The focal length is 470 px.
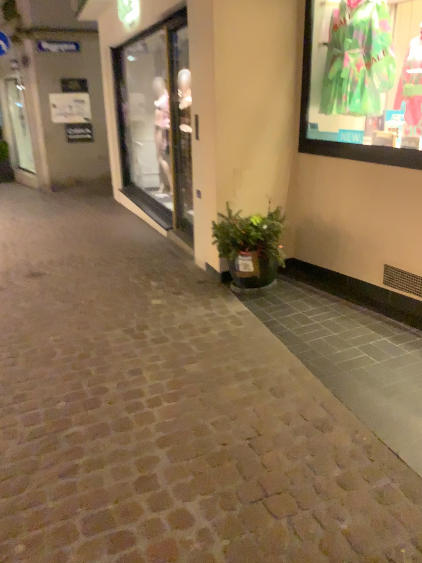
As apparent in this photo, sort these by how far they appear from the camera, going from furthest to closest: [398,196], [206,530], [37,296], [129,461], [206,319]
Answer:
[37,296] → [206,319] → [398,196] → [129,461] → [206,530]

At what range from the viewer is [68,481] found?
182 cm

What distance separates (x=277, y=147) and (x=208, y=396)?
2222 millimetres

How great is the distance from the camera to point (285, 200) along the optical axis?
3.95m

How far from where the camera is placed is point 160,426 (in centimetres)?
212

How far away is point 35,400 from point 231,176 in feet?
7.31

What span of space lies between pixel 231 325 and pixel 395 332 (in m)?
1.02

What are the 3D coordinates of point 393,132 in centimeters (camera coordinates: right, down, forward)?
(125, -97, 319)

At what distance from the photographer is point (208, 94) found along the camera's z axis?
3.47 metres

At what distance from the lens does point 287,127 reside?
3.72m

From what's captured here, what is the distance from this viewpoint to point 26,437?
210cm

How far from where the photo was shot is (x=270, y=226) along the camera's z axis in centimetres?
346

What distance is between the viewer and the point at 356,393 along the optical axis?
88.6 inches

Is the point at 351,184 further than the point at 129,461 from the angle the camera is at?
Yes

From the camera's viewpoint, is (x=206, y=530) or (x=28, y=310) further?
(x=28, y=310)

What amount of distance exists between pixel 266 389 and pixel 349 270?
4.86 feet

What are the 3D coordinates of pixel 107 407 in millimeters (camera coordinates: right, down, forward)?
(-501, 644, 2293)

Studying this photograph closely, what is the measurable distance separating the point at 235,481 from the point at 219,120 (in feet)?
8.68

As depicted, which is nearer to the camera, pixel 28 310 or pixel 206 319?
pixel 206 319

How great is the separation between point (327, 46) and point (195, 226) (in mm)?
1702

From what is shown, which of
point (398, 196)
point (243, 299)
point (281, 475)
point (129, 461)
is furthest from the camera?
point (243, 299)

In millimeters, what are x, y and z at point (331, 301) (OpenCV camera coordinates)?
(868, 185, 3338)

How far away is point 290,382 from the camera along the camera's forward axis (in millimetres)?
2398
